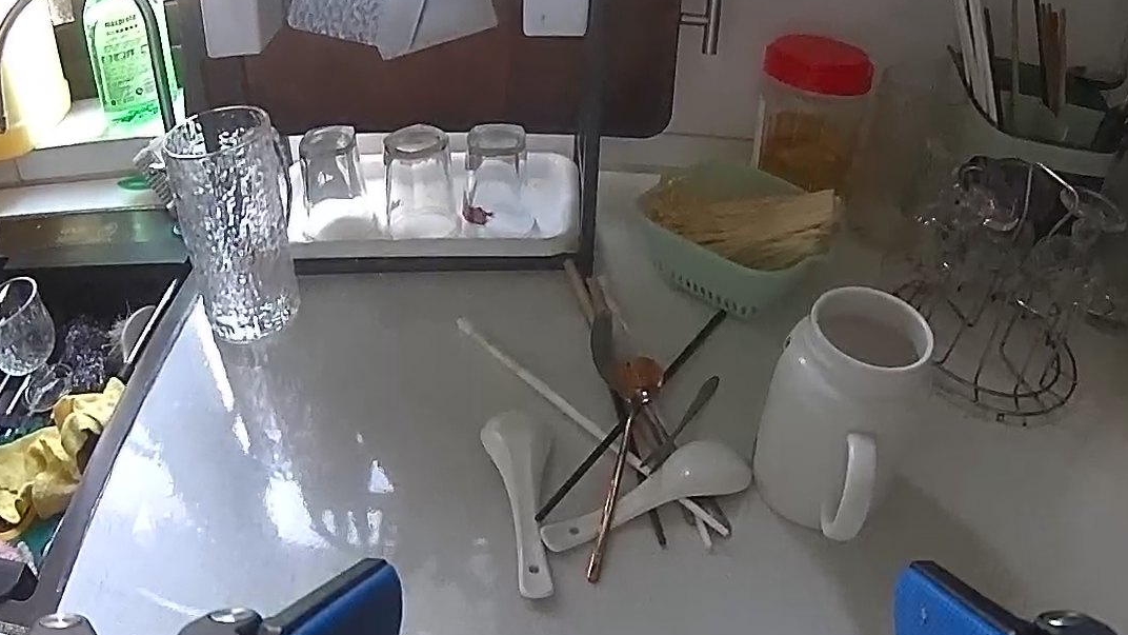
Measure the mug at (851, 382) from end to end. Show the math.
Real size ≈ 14.4 cm
Edges: (788, 521), (892, 295)
Apparent size = √((892 − 788)² + (521 − 295)²) = 249 px
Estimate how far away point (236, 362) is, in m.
0.51
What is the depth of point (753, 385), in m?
0.55
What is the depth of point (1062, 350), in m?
0.61
